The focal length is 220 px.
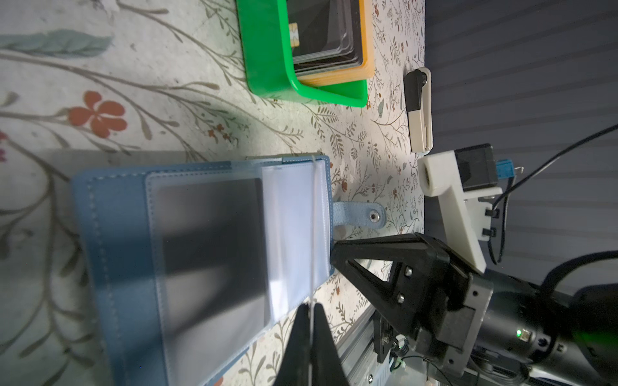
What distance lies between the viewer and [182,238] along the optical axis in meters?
0.090

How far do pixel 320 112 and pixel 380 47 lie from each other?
0.194m

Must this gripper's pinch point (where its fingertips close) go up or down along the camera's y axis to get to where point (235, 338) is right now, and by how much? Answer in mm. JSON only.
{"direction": "down", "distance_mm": 21}

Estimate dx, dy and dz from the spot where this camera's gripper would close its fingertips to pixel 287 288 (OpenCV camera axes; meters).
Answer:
(-0.014, 0.010, 0.054)

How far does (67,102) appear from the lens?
0.240 feet

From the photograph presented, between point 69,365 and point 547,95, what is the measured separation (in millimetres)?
752

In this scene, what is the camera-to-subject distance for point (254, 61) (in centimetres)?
11.9

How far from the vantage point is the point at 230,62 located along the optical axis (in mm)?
122

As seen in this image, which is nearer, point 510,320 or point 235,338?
point 235,338

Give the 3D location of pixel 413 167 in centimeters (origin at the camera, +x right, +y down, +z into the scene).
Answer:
(23.1, -5.3, 47.7)

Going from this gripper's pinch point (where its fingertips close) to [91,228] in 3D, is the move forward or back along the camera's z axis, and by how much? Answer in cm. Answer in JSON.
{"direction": "back", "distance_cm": 2.6}

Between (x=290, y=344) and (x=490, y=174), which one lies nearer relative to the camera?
(x=290, y=344)

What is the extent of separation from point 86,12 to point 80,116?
1.37 inches

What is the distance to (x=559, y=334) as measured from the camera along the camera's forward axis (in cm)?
14.3

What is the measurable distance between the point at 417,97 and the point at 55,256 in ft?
1.553

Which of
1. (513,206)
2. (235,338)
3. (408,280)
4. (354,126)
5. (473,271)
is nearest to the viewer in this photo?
(235,338)

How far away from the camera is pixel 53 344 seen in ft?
0.234

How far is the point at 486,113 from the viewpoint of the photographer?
527mm

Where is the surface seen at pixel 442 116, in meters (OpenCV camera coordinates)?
(0.360, -0.194, 0.586)

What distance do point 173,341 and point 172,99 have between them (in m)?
0.098

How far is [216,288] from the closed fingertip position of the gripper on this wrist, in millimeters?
45

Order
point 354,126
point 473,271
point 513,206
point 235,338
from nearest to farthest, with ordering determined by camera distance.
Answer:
point 235,338, point 473,271, point 354,126, point 513,206

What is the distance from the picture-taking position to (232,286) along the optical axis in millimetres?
111

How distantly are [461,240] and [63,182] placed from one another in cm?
22.3

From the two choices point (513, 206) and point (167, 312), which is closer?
point (167, 312)

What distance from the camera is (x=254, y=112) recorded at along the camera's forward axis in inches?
5.36

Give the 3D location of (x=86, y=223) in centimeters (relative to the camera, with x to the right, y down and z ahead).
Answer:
(-6.9, 0.9, 6.7)
